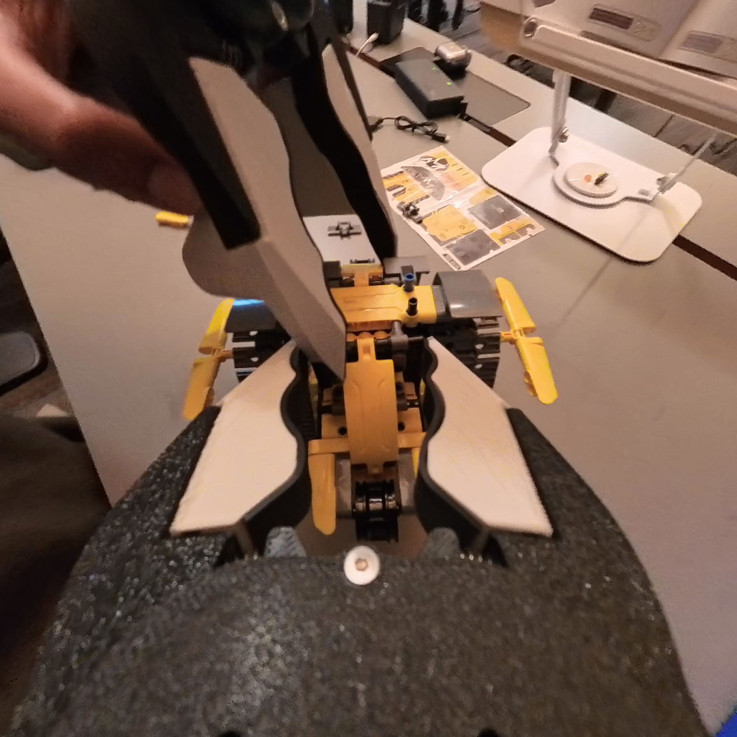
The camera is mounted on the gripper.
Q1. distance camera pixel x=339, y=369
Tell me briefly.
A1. About 0.130 m from the camera.

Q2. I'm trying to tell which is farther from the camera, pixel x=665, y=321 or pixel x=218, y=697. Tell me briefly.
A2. Pixel x=665, y=321 is further away.

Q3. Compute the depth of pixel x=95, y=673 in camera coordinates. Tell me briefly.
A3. Its depth is about 0.043 m.

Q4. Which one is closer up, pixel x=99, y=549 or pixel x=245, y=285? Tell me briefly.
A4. Closer: pixel x=99, y=549

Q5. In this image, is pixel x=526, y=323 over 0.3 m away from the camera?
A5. nope

